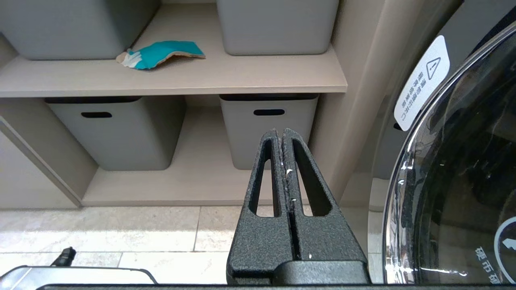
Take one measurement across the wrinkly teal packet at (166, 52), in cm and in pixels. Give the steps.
True span: about 17.7 cm
Edge pixels: (118, 62), (197, 47)
Span in the image = sqrt((197 - 118)^2 + (62 - 47)^2) = 80 px
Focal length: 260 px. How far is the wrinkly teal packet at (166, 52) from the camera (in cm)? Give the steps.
Depth = focal length * true span / span in the image = 260 * 17.7 / 80 = 57.5 cm
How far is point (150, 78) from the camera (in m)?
0.524
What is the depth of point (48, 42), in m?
0.539
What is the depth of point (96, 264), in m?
0.717
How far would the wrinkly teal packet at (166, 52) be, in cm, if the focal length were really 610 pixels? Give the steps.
Depth = focal length * true span / span in the image = 610 * 17.7 / 80 = 135.0 cm
